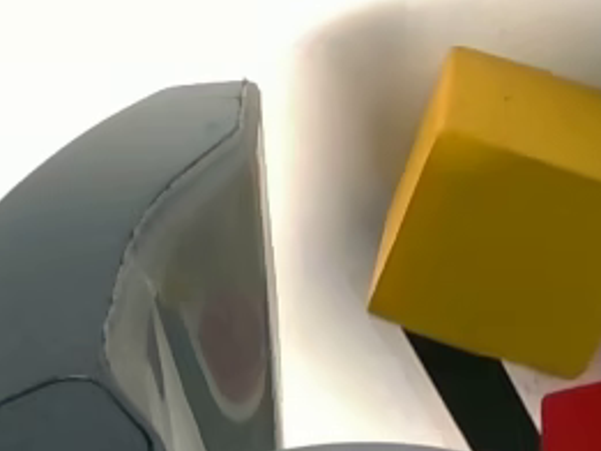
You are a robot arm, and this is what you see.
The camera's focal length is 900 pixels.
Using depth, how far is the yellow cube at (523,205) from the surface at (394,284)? 2.8 centimeters.
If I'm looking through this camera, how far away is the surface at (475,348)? 16.7 centimeters.
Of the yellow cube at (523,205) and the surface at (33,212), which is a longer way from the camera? The yellow cube at (523,205).
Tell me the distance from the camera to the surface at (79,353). 7.7 centimeters.
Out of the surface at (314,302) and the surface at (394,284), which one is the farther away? The surface at (314,302).
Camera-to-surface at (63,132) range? 20.8 centimeters.
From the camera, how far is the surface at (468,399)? 22.4 centimeters.
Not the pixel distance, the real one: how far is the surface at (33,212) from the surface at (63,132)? 12.0 centimeters.
